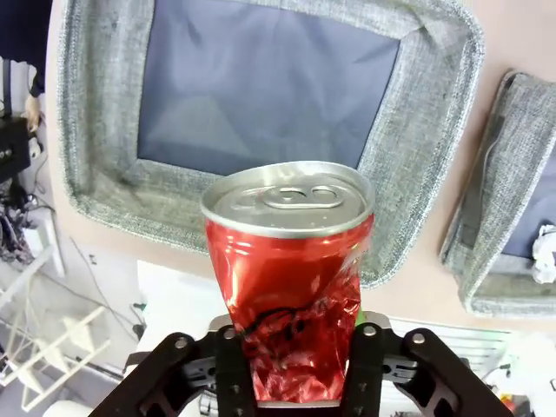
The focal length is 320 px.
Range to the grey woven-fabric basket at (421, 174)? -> 21.0 cm
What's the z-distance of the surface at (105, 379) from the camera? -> 228.6 cm
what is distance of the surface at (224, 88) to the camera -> 25.0 cm
